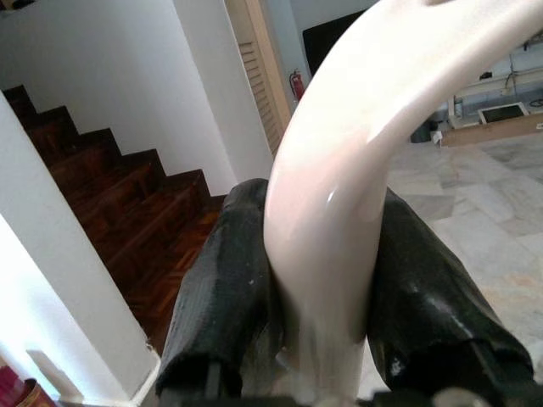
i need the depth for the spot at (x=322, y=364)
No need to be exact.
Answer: About 72 mm.
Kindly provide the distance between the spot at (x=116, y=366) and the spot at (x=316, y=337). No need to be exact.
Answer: About 1003 mm.
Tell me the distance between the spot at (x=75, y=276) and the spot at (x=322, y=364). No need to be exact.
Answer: About 912 mm.
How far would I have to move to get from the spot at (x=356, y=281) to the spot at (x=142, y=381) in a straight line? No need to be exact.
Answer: About 1088 mm.
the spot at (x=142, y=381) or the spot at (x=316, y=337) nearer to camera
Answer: The spot at (x=316, y=337).
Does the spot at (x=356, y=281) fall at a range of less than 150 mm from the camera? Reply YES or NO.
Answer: YES.
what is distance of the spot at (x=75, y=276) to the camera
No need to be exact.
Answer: About 830 mm.
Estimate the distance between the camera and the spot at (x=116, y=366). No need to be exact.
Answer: About 885 mm.
